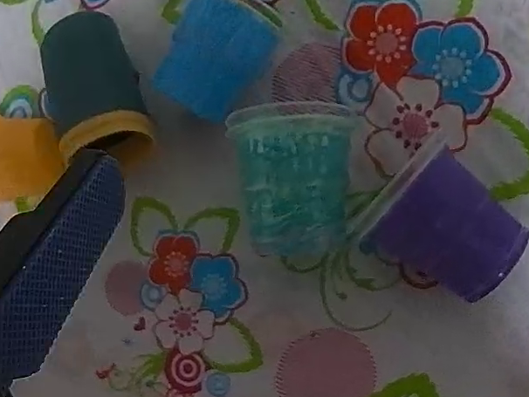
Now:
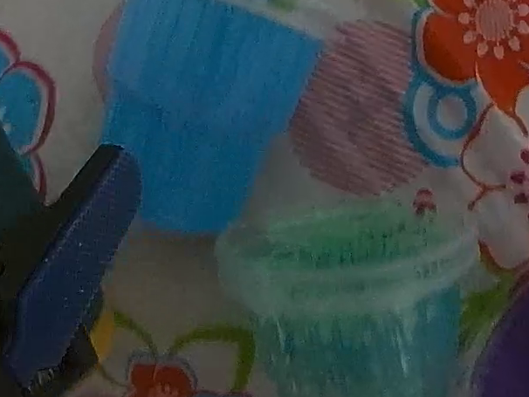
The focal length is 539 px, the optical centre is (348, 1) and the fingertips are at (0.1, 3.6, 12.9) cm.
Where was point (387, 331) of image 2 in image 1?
[303, 142]
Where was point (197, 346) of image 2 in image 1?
[203, 222]
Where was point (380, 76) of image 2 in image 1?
[322, 70]
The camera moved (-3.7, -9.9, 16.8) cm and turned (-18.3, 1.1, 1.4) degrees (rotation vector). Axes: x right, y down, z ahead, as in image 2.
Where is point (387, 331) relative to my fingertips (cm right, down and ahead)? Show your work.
Same point in image 1: (303, 142)
Lens distortion: too large to triangulate
Depth ≈ 11.7 cm
Right of the camera ≈ 1.0 cm
Down from the camera ≈ 8.3 cm
From the fingertips = (right, down, depth) - fingertips = (1.0, 8.3, 11.7) - (0.1, 3.6, 12.9) = (0.9, 4.7, -1.2) cm
If I closed now, would that point be between the fingertips? no
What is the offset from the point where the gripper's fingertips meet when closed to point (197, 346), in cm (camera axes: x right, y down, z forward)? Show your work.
Same point in image 1: (203, 222)
Lens distortion: too large to triangulate
Depth ≈ 17.4 cm
Right of the camera ≈ -5.9 cm
Down from the camera ≈ 13.6 cm
From the fingertips = (right, down, depth) - fingertips = (-5.9, 13.6, 17.4) - (0.1, 3.6, 12.9) = (-6.0, 10.0, 4.5) cm
If I closed now, would that point be between the fingertips? no
